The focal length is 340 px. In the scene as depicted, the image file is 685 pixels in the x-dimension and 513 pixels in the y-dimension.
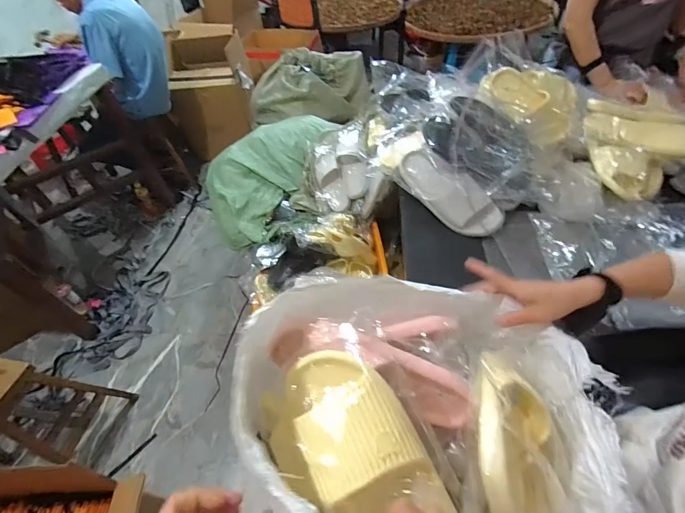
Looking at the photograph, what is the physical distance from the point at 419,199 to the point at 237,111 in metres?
1.560

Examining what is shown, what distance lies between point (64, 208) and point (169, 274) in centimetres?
78.1

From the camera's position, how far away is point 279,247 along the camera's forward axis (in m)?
1.243

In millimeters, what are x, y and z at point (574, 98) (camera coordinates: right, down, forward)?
(581, -397, 842)

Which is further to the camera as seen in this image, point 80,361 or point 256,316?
point 80,361

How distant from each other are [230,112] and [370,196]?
3.953 feet

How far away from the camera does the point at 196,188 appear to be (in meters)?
2.043

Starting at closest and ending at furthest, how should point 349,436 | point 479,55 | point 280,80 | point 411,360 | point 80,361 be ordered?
point 349,436, point 411,360, point 479,55, point 80,361, point 280,80

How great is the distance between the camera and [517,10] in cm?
213.1

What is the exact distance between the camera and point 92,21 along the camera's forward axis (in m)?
1.363

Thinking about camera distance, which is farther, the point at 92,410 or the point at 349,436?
the point at 92,410

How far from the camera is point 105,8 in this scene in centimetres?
139.2

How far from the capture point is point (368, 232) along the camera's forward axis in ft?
4.224

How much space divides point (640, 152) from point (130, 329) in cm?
181.4

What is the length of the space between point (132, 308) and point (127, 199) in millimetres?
768

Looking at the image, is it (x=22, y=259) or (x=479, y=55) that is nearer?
(x=479, y=55)

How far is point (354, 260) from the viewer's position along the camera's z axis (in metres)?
1.348

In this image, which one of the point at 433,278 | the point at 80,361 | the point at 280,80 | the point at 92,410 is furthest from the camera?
the point at 280,80

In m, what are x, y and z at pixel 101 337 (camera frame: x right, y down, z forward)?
(-1.032, 0.344, 1.488)

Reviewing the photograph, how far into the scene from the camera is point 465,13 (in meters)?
2.291

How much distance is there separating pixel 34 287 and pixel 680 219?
6.664 ft

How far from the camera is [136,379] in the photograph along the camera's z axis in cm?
135.0

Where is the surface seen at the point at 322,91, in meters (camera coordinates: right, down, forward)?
(-0.091, -0.793, 1.622)
